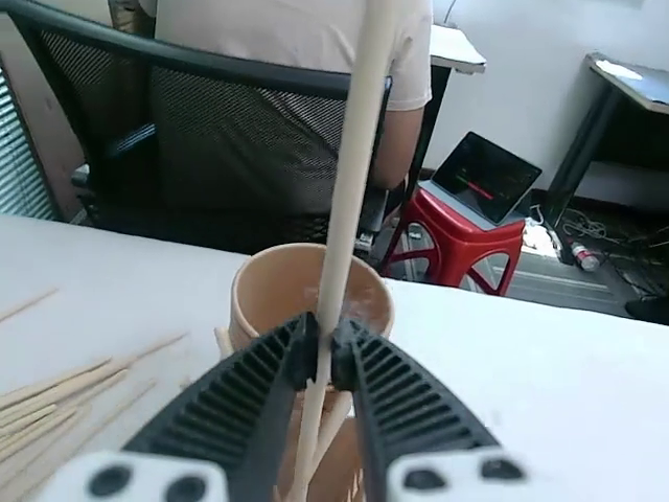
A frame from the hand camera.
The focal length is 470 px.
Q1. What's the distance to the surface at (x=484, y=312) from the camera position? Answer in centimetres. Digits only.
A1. 50.0

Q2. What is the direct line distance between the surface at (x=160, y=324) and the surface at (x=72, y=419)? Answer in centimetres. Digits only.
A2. 10.5

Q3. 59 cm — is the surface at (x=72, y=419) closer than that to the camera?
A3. Yes.

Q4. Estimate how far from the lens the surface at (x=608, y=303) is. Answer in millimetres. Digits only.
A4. 1750

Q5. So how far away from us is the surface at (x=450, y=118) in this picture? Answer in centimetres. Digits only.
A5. 193.1

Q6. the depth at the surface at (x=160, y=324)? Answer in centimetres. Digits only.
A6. 43.6

